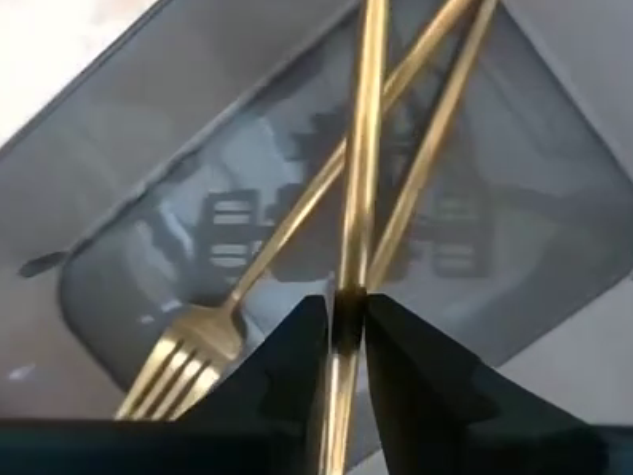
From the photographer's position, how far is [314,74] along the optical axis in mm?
163

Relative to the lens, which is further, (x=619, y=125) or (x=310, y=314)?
(x=619, y=125)

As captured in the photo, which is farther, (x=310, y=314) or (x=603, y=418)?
(x=603, y=418)

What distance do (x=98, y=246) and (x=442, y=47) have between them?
0.13m

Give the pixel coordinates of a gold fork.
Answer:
[198, 353]

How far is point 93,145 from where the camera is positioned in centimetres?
16.8

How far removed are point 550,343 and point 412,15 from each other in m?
0.12

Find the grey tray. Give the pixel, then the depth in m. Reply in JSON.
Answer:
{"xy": [530, 254], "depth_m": 0.174}

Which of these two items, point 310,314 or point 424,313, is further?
point 424,313

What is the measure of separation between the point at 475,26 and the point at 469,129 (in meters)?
0.03

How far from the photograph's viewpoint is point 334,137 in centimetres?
16.7

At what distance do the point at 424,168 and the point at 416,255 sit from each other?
0.098 ft

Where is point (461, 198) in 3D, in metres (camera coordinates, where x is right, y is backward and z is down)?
(0.047, -0.171, -0.013)

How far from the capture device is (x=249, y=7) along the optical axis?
160 mm

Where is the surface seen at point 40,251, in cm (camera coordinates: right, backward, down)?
(-9.6, -17.4, 0.5)

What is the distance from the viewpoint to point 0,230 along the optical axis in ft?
0.57

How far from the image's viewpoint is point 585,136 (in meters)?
0.17

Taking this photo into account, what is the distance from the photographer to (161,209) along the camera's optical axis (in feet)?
0.56

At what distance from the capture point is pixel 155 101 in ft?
0.54
